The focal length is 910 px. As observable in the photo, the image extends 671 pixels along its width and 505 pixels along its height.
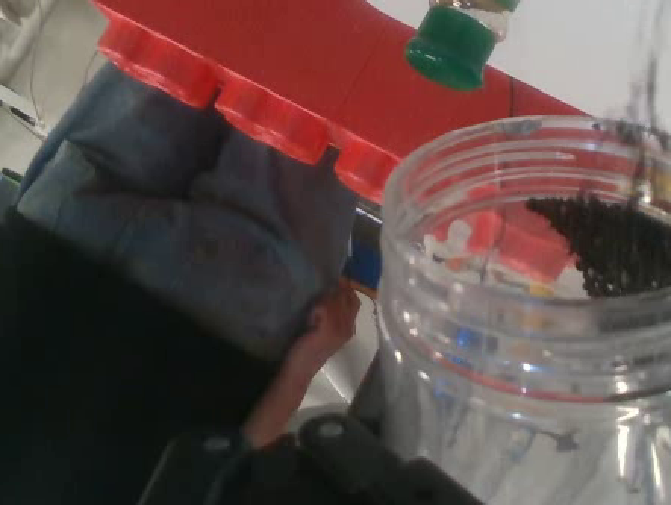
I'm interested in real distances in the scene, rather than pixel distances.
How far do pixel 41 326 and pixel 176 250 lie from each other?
0.17m

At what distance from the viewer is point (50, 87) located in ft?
10.22

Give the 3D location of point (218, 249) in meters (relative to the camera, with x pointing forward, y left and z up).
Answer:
(1.088, 0.137, 0.004)

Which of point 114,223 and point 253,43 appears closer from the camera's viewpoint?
point 253,43

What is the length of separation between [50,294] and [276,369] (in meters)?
0.28

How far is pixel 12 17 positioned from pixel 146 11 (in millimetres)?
2193

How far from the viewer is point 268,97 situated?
957mm

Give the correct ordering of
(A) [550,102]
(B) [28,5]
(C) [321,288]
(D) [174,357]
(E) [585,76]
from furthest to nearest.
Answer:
(B) [28,5]
(C) [321,288]
(D) [174,357]
(A) [550,102]
(E) [585,76]

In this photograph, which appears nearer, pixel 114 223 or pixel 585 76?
pixel 585 76

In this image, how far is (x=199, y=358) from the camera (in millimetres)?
1069

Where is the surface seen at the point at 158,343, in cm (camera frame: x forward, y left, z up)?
(105.3, 20.0, -10.2)

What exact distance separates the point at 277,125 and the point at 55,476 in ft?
1.45

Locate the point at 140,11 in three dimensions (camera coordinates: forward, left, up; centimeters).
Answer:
(96.6, 20.5, 25.4)

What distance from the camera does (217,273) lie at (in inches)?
42.61

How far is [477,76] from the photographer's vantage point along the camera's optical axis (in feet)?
1.27

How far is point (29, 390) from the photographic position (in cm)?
101.0

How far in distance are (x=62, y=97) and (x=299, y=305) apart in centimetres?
225.9

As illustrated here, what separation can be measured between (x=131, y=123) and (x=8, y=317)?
27.2 centimetres

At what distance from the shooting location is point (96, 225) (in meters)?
1.07

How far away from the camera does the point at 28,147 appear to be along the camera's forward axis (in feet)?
11.09

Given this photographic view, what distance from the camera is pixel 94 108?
114.9cm

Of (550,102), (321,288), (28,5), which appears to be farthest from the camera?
(28,5)

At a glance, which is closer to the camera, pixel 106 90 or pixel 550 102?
pixel 550 102
